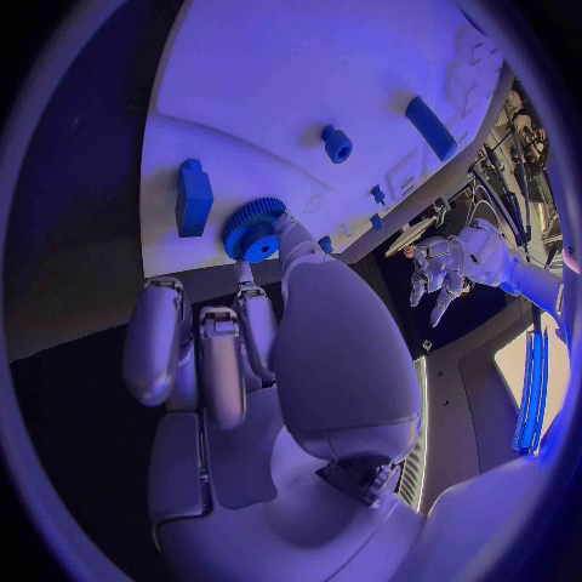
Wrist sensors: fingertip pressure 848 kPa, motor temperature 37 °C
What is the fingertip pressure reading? 848 kPa
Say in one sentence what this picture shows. The picture shows a robotic hand handling a blue part on a light-coloured surface, with a second robotic hand off to the right.
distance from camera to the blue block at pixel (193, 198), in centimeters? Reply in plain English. The blue block at pixel (193, 198) sits about 5.6cm away.
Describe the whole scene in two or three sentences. A robotic hand reaches toward a pale tray-like surface holding several blue parts, including a toothed wheel and some blocky pieces. Another robotic hand is visible on the right, with cables and equipment behind it. The scene is lit with a bluish-purple tint and framed by the dark round edge of the lens.
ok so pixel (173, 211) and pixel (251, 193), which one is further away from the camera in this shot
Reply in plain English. Pixel (251, 193) is the farther one.
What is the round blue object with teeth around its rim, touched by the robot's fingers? It is a gear.
